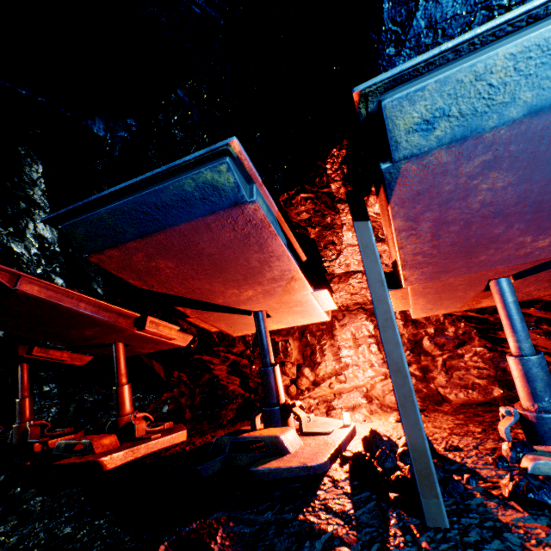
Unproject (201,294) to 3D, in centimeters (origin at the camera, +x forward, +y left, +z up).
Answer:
(311, 83, -22)

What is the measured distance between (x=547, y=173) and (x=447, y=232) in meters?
0.58

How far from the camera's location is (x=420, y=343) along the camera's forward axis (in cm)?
481

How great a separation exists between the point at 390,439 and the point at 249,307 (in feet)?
6.59

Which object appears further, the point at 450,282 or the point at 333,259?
the point at 333,259

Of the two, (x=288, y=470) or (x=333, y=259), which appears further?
(x=333, y=259)

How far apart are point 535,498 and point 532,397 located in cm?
121

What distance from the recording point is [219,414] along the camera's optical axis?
6004 mm

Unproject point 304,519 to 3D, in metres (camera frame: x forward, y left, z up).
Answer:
(1.67, -0.17, -1.48)

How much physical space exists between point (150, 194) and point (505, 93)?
80.8 inches

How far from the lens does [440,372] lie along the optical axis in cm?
466

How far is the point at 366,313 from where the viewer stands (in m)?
4.97

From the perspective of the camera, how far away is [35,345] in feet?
17.1

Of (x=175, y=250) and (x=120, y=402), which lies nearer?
(x=175, y=250)

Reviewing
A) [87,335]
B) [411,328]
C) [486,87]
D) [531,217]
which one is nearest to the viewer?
[486,87]

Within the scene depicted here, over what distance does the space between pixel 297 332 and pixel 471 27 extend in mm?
4977

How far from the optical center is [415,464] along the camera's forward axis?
5.08ft

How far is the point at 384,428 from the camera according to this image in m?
3.50

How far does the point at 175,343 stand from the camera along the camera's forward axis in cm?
479

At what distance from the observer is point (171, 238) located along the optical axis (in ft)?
7.36

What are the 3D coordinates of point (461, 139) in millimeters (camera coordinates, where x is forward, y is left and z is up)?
(1336, -904, 658)

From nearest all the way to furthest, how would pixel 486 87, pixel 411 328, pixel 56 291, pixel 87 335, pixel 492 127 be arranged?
pixel 486 87
pixel 492 127
pixel 56 291
pixel 87 335
pixel 411 328

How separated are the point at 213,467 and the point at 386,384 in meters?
3.36
